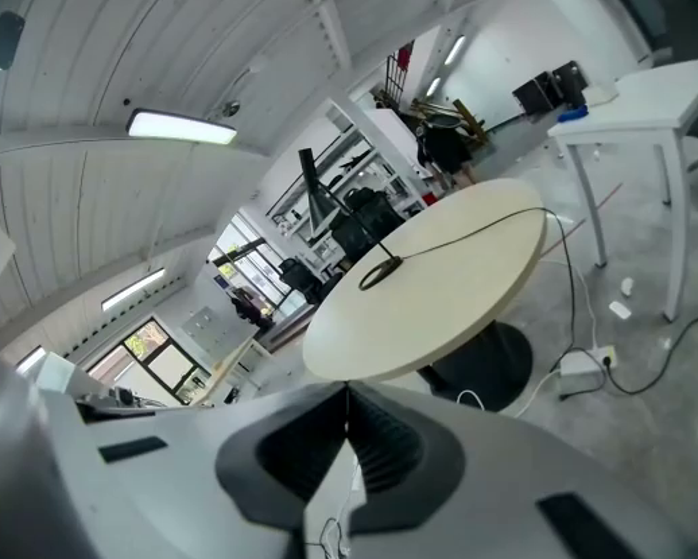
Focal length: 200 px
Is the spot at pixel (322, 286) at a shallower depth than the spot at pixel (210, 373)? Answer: Yes
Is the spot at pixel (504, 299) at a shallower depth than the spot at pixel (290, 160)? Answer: Yes
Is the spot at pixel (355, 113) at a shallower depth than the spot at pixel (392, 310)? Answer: No
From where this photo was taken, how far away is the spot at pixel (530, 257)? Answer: 27 cm
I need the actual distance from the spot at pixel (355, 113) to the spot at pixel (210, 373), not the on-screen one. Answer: 588 cm
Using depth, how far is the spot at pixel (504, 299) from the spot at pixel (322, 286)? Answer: 277 cm
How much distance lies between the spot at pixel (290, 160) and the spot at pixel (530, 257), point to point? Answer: 912 cm
